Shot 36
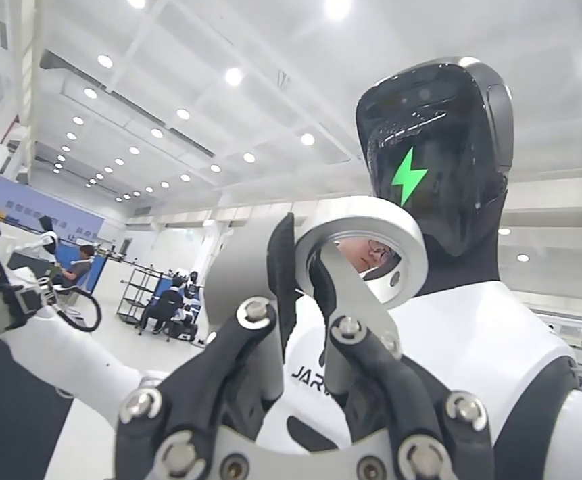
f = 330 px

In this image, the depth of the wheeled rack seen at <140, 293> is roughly twenty feet.
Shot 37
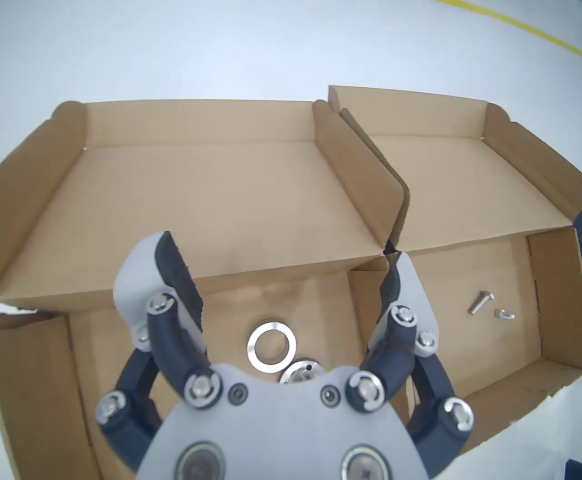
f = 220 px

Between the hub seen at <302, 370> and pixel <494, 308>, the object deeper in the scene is pixel <494, 308>.
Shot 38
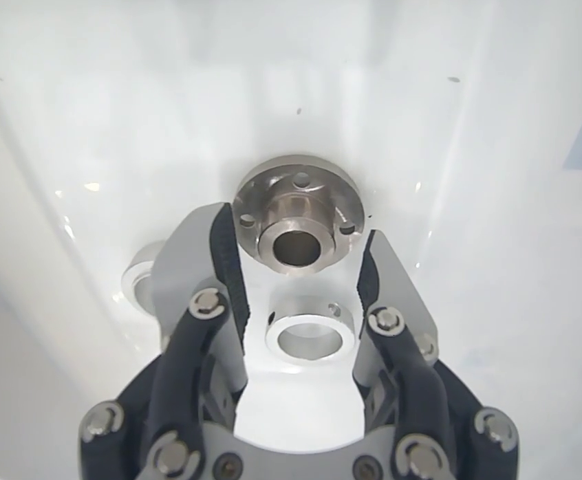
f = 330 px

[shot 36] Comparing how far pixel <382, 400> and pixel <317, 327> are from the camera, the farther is pixel <317, 327>.
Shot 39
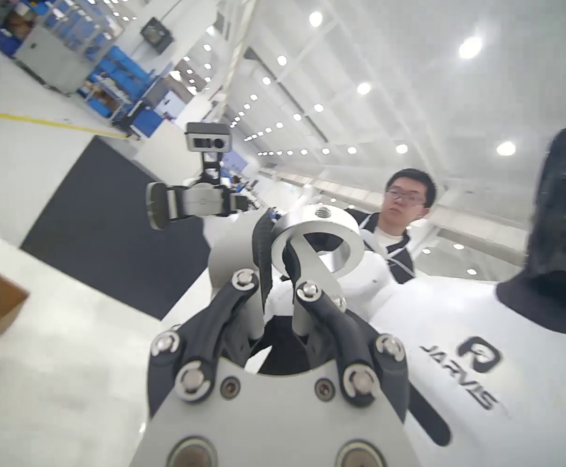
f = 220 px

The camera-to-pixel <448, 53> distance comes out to eleven feet.
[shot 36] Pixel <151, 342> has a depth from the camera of seventeen feet.
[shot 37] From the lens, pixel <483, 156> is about one foot away.
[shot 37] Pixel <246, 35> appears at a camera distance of one foot.
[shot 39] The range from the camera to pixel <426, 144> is sixteen feet.
